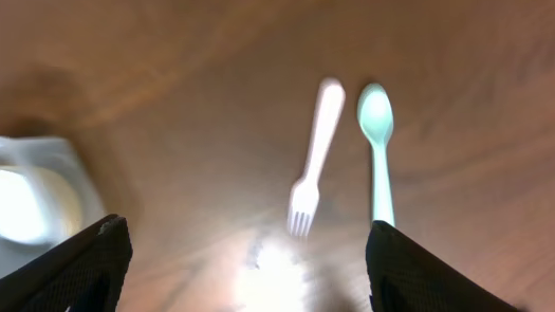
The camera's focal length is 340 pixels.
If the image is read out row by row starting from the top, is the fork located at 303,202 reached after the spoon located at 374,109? yes
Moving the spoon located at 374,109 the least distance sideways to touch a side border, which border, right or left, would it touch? right
